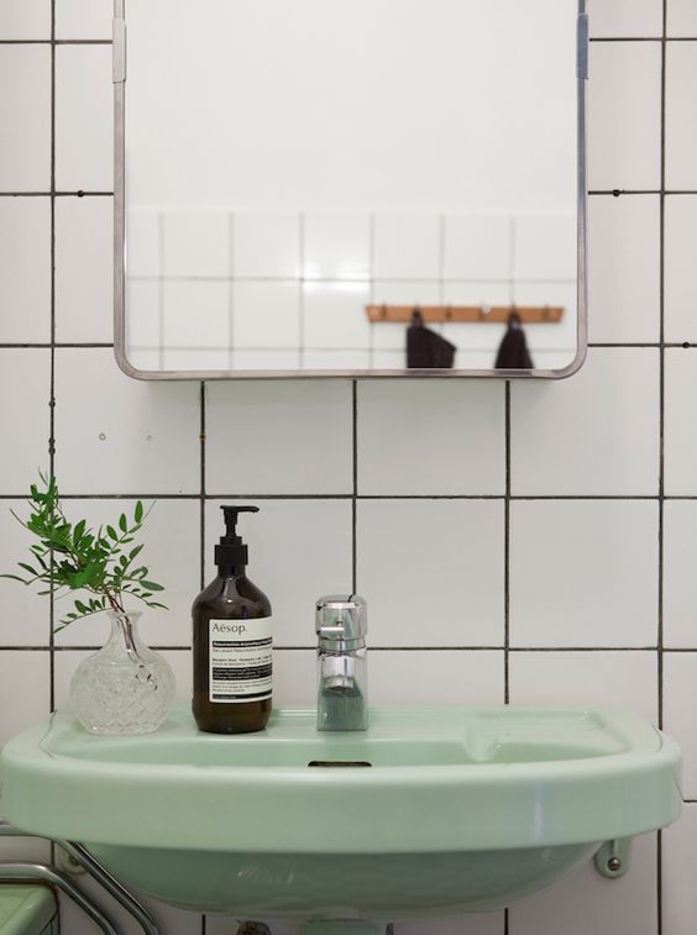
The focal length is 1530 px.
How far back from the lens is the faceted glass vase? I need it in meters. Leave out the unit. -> 1.44
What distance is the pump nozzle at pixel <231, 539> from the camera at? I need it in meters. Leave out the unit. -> 1.46
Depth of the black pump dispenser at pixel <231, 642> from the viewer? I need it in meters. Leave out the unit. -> 1.43
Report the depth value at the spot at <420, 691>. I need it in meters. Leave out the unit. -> 1.58
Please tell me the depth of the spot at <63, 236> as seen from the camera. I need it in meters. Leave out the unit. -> 1.58
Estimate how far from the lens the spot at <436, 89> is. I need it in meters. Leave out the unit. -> 1.52
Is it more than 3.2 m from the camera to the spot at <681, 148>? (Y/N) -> N.
